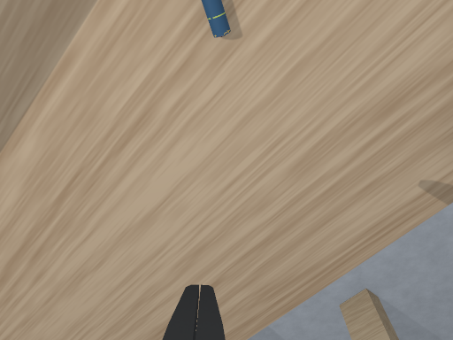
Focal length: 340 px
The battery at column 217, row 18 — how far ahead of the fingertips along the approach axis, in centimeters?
around 18.7cm

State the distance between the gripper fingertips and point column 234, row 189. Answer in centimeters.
around 22.1cm

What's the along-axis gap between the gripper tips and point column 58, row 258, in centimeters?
around 18.9cm

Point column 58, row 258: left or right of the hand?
left

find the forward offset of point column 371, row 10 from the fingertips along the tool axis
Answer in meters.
around 0.207m

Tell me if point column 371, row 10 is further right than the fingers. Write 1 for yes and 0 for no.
1

